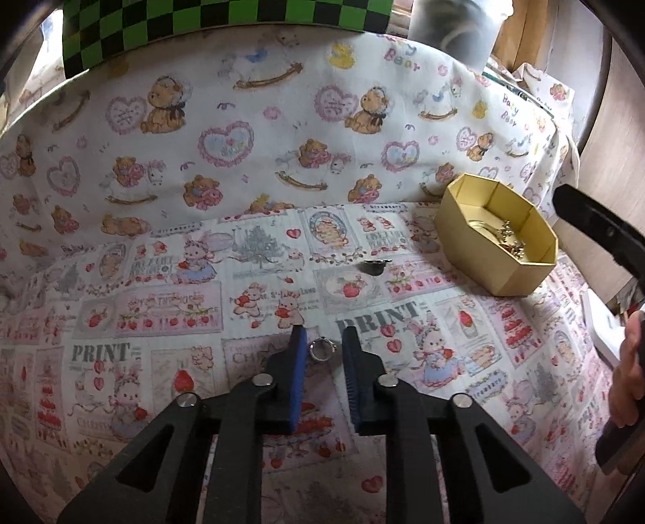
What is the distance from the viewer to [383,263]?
0.17 meters

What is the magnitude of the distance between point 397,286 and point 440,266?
0.05 m

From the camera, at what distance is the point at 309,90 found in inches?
4.81

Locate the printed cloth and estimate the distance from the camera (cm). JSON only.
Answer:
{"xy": [161, 323], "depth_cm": 12.0}

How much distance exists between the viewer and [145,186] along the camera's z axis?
0.13 m

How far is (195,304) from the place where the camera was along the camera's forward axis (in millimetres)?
132

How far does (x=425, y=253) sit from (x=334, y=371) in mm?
117

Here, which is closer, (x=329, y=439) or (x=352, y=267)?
(x=329, y=439)

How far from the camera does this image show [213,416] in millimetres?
63

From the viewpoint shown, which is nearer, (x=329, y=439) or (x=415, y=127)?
(x=329, y=439)

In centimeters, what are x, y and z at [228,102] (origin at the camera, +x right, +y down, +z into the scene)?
(-5.4, -9.8, 11.4)

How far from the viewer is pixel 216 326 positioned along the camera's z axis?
127mm

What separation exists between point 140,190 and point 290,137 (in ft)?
0.37

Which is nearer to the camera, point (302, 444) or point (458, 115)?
point (302, 444)

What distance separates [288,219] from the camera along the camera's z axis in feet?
0.61

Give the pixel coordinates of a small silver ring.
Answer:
(321,349)

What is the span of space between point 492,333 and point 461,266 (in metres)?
0.06

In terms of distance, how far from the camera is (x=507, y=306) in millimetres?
158

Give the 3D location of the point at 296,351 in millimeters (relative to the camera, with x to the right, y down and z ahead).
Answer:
(-10, 34, 97)
